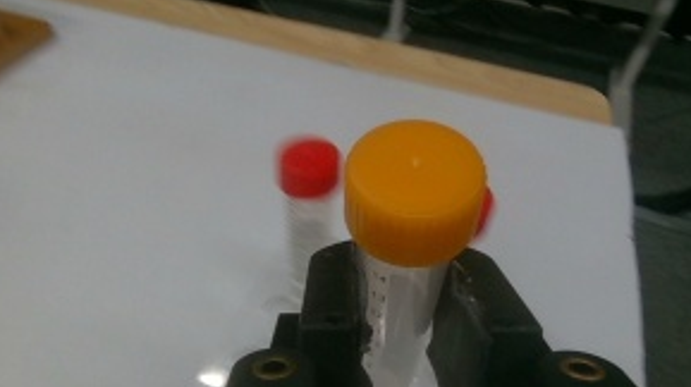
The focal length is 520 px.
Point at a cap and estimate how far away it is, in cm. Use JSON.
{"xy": [414, 175], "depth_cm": 6.1}
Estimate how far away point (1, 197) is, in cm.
31.6
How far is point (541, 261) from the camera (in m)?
0.31
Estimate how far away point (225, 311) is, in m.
0.27
